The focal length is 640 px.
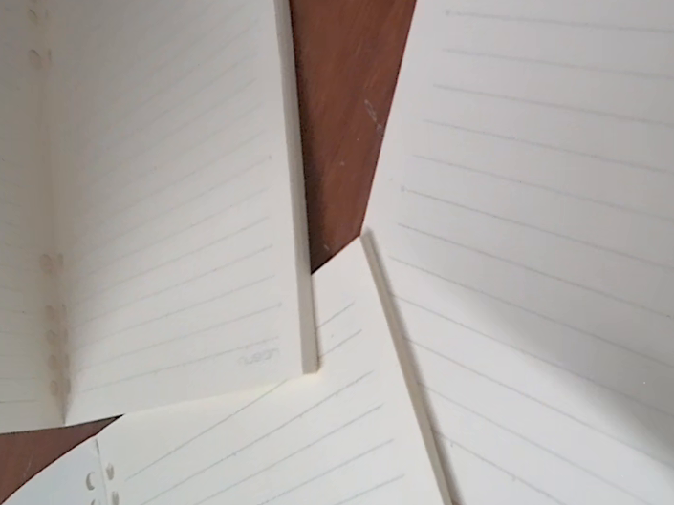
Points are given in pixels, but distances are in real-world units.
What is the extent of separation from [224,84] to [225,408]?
9.1 cm

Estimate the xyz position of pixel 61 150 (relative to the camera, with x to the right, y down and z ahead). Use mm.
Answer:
(-109, -37, 278)

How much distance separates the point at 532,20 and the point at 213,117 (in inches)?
4.20

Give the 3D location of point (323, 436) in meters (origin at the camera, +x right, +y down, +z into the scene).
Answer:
(-0.003, 0.045, 0.166)

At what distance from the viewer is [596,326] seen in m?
0.118

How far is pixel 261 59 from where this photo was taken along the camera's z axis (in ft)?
0.625

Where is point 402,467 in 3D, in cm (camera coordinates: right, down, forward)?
(1.6, 4.7, 14.7)

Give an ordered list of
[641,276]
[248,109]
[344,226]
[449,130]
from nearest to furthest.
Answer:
1. [641,276]
2. [449,130]
3. [344,226]
4. [248,109]

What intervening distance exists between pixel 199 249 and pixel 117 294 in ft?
0.167

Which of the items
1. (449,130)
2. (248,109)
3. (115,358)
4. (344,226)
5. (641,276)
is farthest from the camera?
(115,358)

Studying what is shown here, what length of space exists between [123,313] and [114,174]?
0.156 ft

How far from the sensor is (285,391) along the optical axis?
17.8 centimetres

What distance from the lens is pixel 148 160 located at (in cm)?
23.1

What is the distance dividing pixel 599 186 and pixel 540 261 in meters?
0.018

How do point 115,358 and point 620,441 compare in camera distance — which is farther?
point 115,358

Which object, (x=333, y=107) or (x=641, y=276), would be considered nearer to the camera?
(x=641, y=276)

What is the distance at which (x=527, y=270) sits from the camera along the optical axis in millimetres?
129

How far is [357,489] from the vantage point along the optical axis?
156 millimetres

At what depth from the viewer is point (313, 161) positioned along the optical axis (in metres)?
0.178

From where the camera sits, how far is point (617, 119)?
11.8 centimetres

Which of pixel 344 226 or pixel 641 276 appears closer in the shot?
pixel 641 276

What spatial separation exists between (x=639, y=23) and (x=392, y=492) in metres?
0.107

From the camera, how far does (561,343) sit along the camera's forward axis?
12.3 cm
